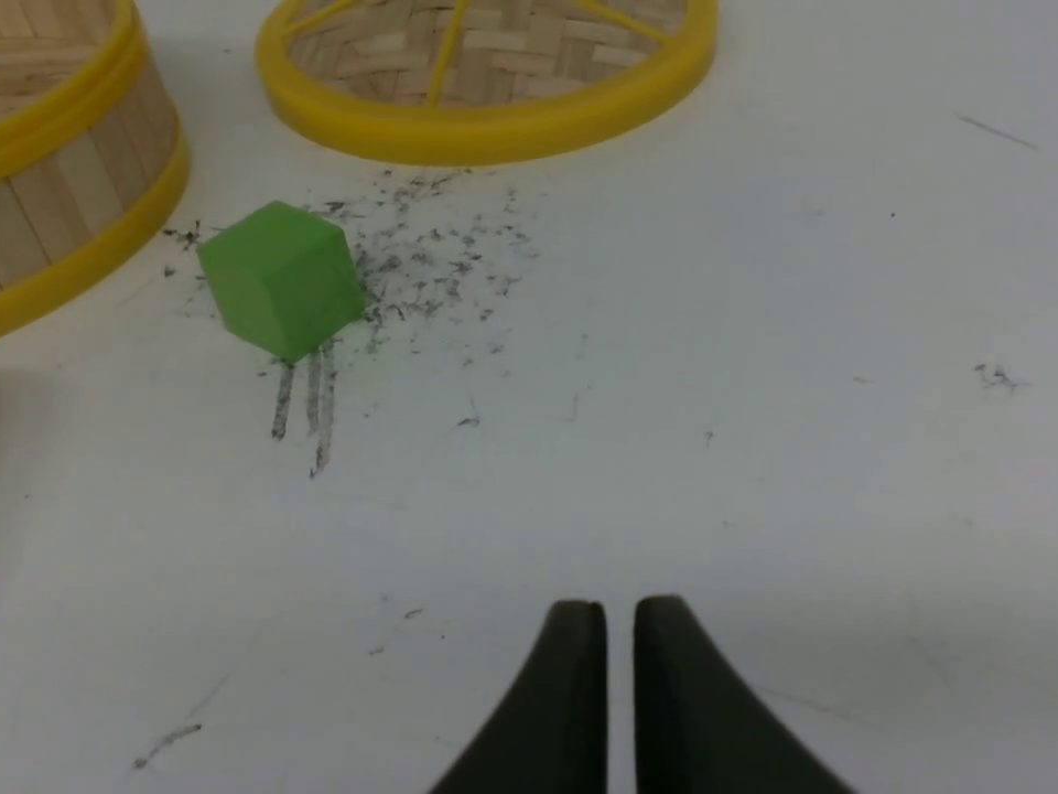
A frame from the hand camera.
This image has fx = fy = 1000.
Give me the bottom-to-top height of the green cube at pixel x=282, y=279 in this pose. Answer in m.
0.036
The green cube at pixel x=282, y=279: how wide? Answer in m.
0.049
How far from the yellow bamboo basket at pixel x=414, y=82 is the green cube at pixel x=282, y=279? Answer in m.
0.152
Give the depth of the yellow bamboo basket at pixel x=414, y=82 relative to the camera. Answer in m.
0.421
